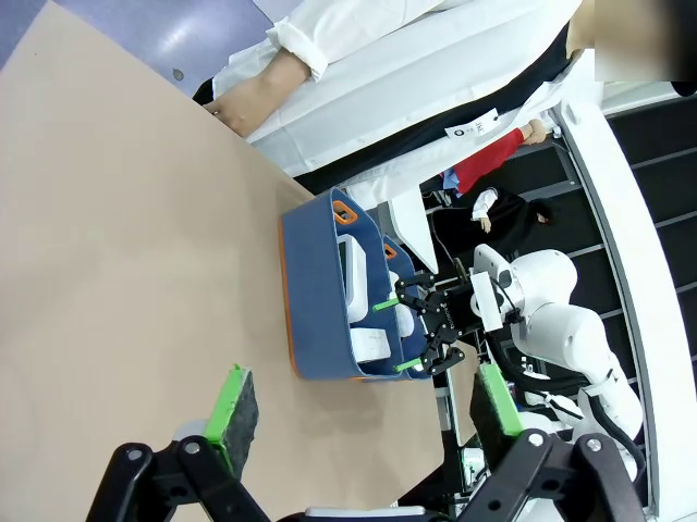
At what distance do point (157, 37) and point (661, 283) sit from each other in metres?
5.33

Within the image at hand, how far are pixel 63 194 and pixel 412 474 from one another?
84.0cm

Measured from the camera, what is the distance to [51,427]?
0.21 meters

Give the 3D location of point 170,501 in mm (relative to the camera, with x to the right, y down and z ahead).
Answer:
(-49, 64, 87)

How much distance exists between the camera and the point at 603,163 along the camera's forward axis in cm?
421.4

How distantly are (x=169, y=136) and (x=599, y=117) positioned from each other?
5.62m

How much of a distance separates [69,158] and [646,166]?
564.4 cm

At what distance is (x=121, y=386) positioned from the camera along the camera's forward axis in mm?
277

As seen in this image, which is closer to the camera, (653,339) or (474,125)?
(474,125)

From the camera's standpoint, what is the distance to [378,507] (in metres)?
0.61

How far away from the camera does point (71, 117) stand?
0.28 m

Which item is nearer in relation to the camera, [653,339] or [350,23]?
[350,23]

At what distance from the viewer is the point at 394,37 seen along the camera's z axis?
55.3cm

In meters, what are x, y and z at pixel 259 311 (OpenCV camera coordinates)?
(-0.111, 0.056, 0.485)

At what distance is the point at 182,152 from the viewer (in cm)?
42.4

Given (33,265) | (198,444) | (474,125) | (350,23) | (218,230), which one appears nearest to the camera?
(198,444)

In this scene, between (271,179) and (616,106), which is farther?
(616,106)

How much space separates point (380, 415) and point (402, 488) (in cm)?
17.8

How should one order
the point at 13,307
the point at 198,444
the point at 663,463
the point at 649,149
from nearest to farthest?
the point at 198,444 < the point at 13,307 < the point at 663,463 < the point at 649,149

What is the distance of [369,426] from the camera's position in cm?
67.2

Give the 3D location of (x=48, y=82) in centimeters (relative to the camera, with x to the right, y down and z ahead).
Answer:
(-27.5, -17.0, 25.8)

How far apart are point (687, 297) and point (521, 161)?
2920 mm

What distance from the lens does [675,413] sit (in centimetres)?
329.7
